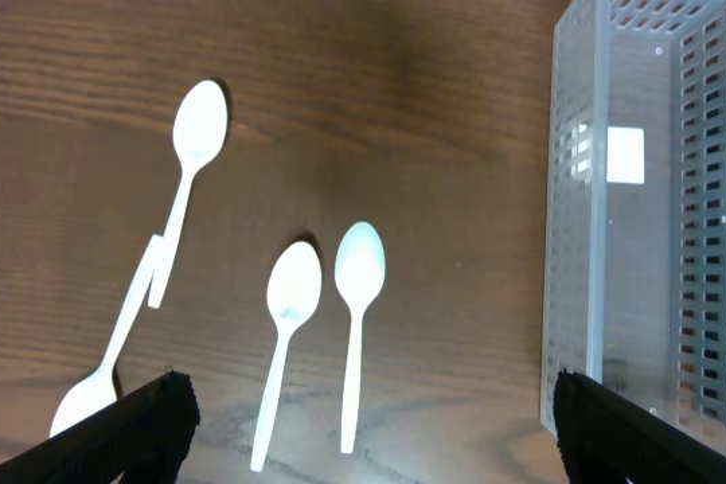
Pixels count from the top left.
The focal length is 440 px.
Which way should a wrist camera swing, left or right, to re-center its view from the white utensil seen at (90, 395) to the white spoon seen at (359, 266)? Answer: right
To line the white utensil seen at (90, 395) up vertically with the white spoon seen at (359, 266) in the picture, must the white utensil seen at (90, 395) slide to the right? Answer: yes
